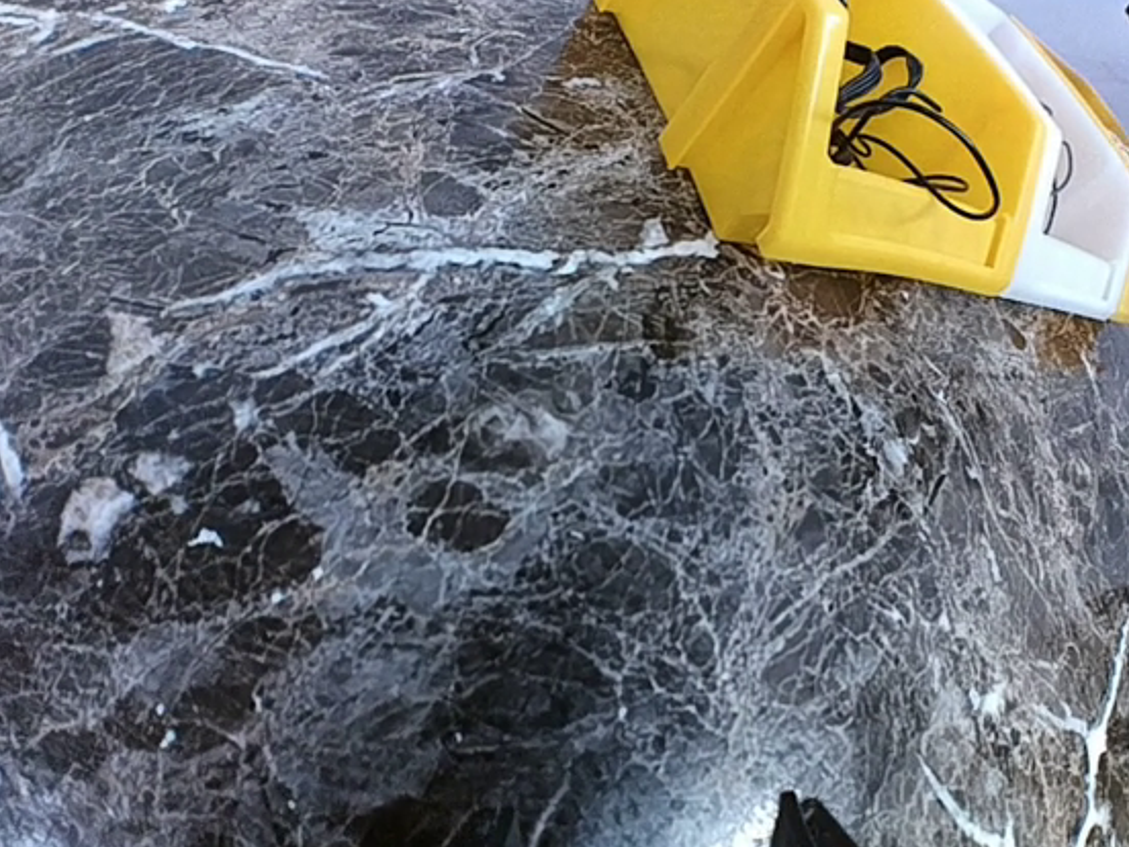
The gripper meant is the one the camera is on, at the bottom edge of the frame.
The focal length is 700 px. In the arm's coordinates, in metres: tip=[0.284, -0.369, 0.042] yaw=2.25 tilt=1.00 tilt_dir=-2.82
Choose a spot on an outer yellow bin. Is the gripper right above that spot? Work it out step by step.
Outer yellow bin: at (739, 52)
Spot straight below the gripper: (572, 831)
Error right in the picture ≈ 0.020 m
Error up in the picture ≈ 0.181 m
Picture right, in the arm's axes = (cos(yaw), sin(yaw)) = (cos(2.25), sin(2.25)) = (-0.628, 0.778)
Picture up, in the arm's axes = (-sin(yaw), cos(yaw)) = (-0.778, -0.628)
Move = error right × picture right + error up × picture up = 0.020 × (-0.628, 0.778) + 0.181 × (-0.778, -0.628) = (-0.153, -0.098) m
New position = tip + move = (0.284, -0.369) + (-0.153, -0.098) = (0.131, -0.467) m
Distance to move = √((-0.153)² + (-0.098)²) = 0.182 m
Lined up (within 0.02 m)? 0.182 ≥ 0.02, so no
